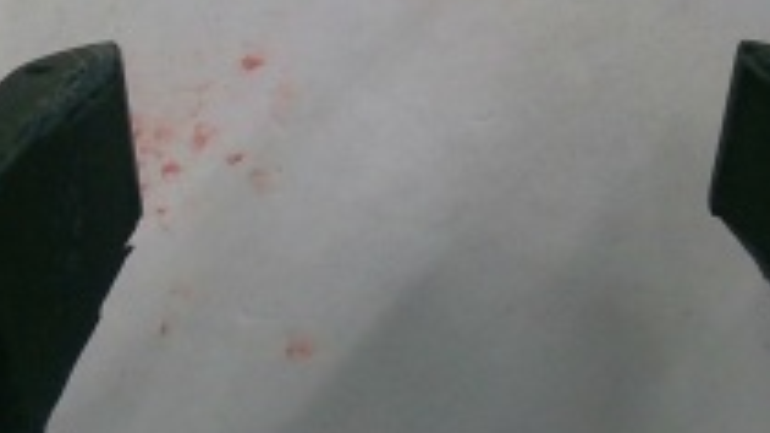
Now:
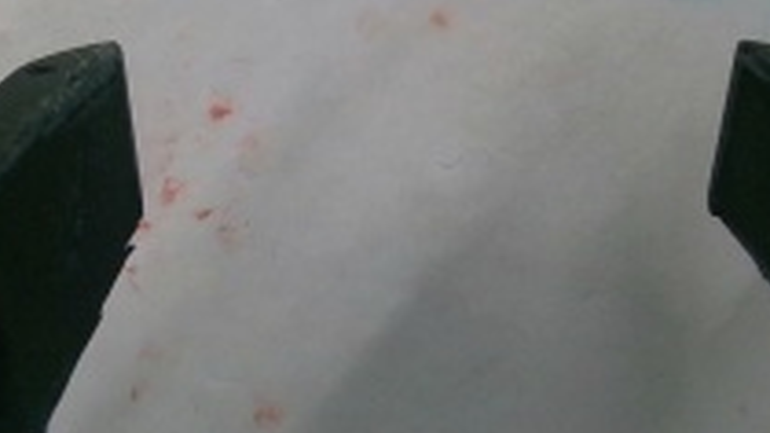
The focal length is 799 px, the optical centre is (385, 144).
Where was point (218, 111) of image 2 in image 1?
[250, 62]
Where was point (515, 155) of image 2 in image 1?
[546, 108]
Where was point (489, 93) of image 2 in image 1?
[521, 50]
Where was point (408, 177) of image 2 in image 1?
[441, 127]
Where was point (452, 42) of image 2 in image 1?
[485, 2]
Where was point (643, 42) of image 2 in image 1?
[672, 6]
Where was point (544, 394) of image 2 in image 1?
[574, 331]
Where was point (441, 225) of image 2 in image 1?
[474, 172]
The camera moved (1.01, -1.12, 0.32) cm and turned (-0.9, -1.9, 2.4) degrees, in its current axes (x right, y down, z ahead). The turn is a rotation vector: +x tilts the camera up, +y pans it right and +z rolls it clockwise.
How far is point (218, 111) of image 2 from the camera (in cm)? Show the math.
Match in image 1: (250, 62)
Lens distortion: small
Without the rotation = (250, 62) rotated by (0.9, 1.9, -2.4) degrees = (273, 55)
Disparity in y = 55 - 111 = -56 px
Pixels from centre = 55 - 144 = -89 px
Depth = (focal length * move down - pixels from centre * move ahead) / disparity = (799 * (-1.12) - (-89) * 0.32) / (-56) = (-894.88 - (-28.48)) / (-56) = -866.4 / (-56) = 15.5 cm
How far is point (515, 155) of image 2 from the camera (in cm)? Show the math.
Match in image 1: (546, 108)
Lens distortion: small
Without the rotation = (546, 108) rotated by (0.9, 1.9, -2.4) degrees = (572, 88)
Disparity in y = 88 - 155 = -67 px
Pixels from centre = 88 - 144 = -56 px
Depth = (focal length * move down - pixels from centre * move ahead) / disparity = (799 * (-1.12) - (-56) * 0.32) / (-67) = (-894.88 - (-17.92)) / (-67) = -876.96 / (-67) = 13.1 cm
